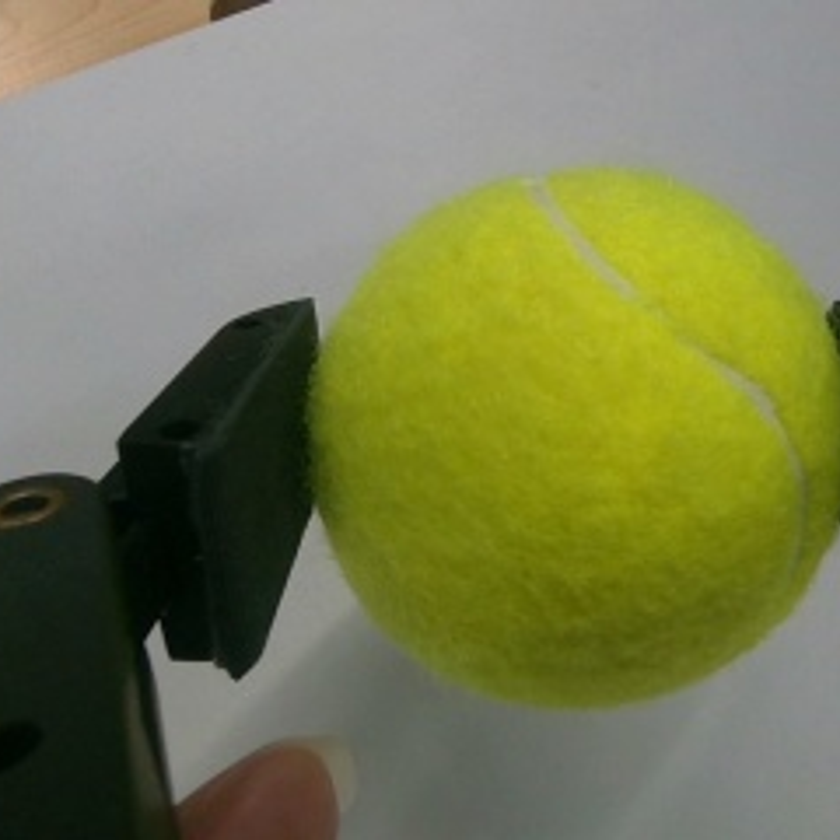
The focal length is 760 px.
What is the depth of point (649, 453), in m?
0.063
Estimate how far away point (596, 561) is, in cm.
6.5
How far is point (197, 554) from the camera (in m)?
0.075
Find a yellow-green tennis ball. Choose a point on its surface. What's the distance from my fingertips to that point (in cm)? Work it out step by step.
Where the fingertips would meet: pixel (554, 386), depth ≈ 10.8 cm
Yellow-green tennis ball: pixel (579, 393), depth ≈ 6.3 cm
Ahead = object depth - fingertip depth = 6.3 - 10.8 = -4.5 cm
Right of the fingertips ≈ 0.0 cm
Down from the fingertips ≈ 0.2 cm
Straight-line distance = √(ahead² + right² + down²) = √((-4.5)² + 0.0² + 0.2²) = 4.5 cm
